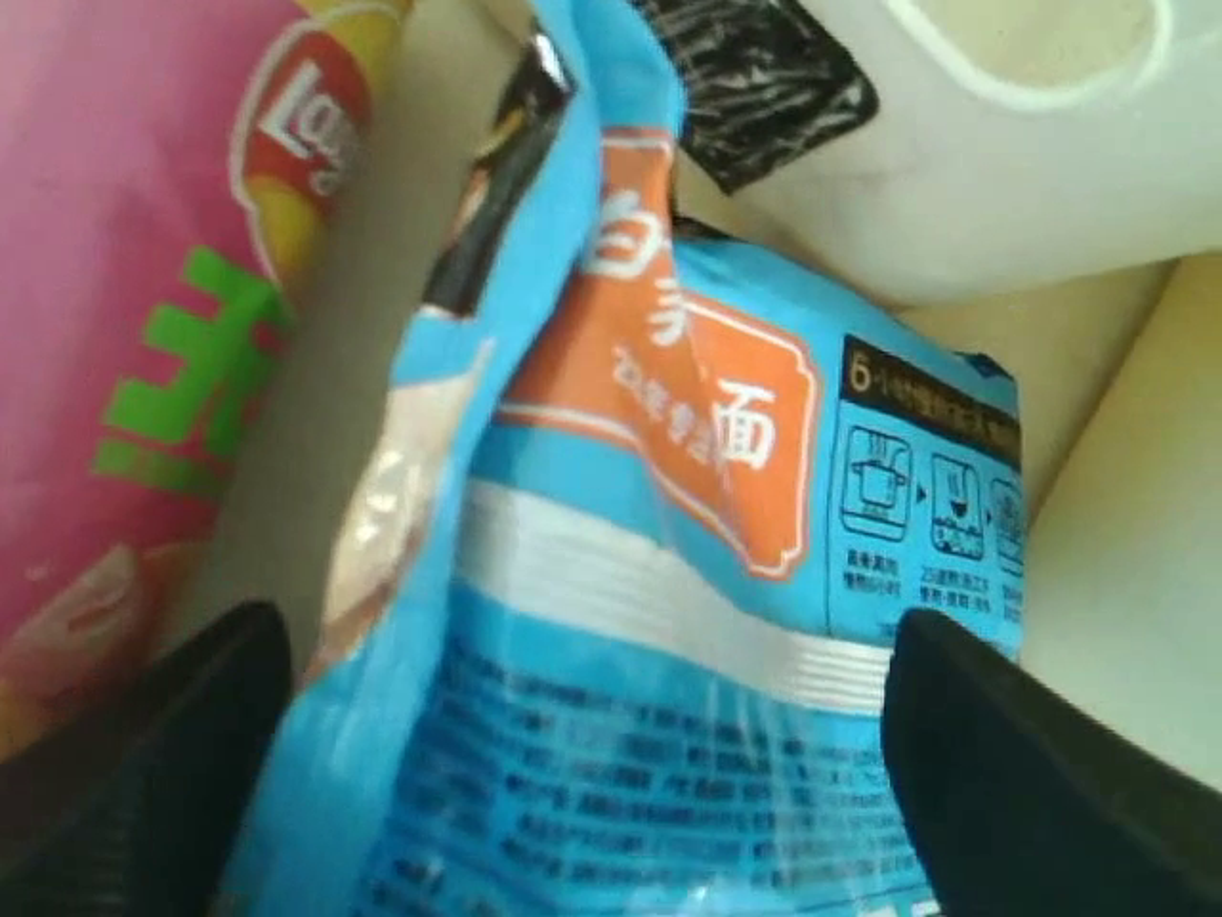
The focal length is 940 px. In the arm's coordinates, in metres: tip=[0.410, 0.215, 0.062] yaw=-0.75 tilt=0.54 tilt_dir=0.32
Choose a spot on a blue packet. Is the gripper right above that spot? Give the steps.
Blue packet: at (631, 728)
Going straight down, the gripper lands at: (603, 668)
Offset right in the image ~ -0.005 m (measured in the arm's xy plane; from this camera angle, the point appears right of the landing spot)
Offset up in the image ~ -0.002 m
Image right, in the arm's axes = (cos(yaw), sin(yaw)) = (cos(-0.75), sin(-0.75)) = (0.732, -0.682)
Image up, in the arm's axes = (-sin(yaw), cos(yaw)) = (0.682, 0.732)
Move = offset right * image right + offset up * image up = -0.005 * (0.732, -0.682) + (-0.002) * (0.682, 0.732) = (-0.005, 0.002) m
Goal = tip + move = (0.410, 0.215) + (-0.005, 0.002) = (0.405, 0.217) m
Distance to move = sqrt((-0.005)**2 + 0.002**2) = 0.005 m
Lined up (within 0.02 m)? 0.005 < 0.02, so yes
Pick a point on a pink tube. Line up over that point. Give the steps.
Pink tube: at (132, 285)
Going straight down, the gripper lands at: (603, 668)
Offset right in the image ~ -0.059 m
Offset up in the image ~ 0.045 m
Image right, in the arm's axes = (cos(yaw), sin(yaw)) = (cos(-0.75), sin(-0.75)) = (0.732, -0.682)
Image up, in the arm's axes = (-sin(yaw), cos(yaw)) = (0.682, 0.732)
Move = offset right * image right + offset up * image up = -0.059 * (0.732, -0.682) + 0.045 * (0.682, 0.732) = (-0.012, 0.073) m
Goal = tip + move = (0.410, 0.215) + (-0.012, 0.073) = (0.398, 0.288) m
Distance to move = sqrt((-0.012)**2 + 0.073**2) = 0.074 m
Lined up before the move (within 0.02 m)? 0.074 >= 0.02, so no
